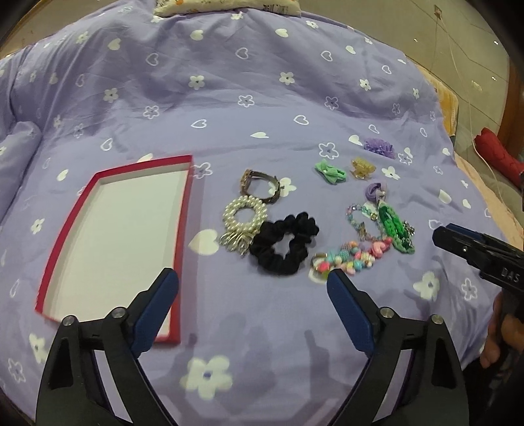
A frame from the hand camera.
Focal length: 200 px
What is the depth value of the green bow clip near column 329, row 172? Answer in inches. 12.1 inches.
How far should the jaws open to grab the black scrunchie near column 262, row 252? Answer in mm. 60 millimetres.
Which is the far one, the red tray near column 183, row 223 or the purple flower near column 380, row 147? The purple flower.
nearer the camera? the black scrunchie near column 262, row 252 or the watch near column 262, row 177 The black scrunchie.
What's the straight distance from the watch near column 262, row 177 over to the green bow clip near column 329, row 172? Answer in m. 0.110 metres.
